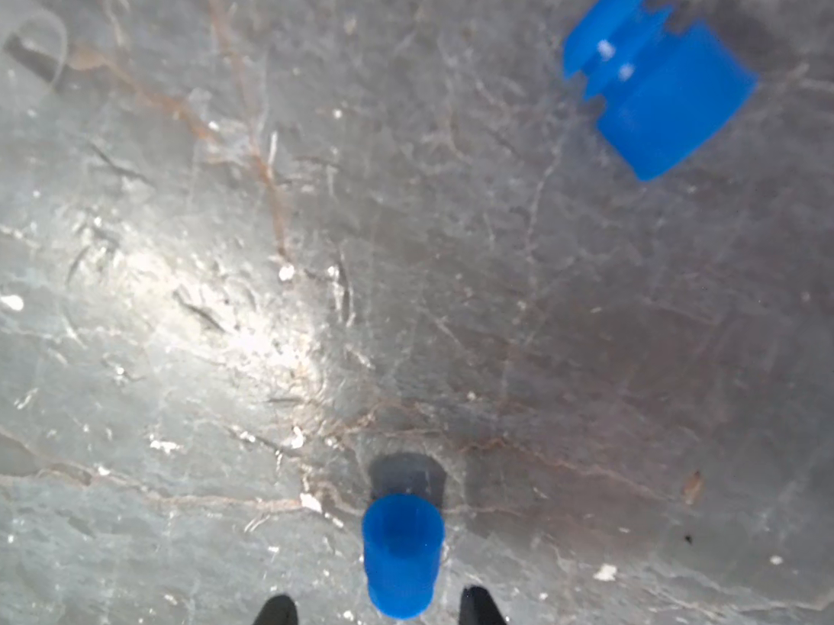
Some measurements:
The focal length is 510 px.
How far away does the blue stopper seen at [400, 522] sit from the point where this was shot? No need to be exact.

The camera is 0.10 m from the blue stopper seen at [400, 522].

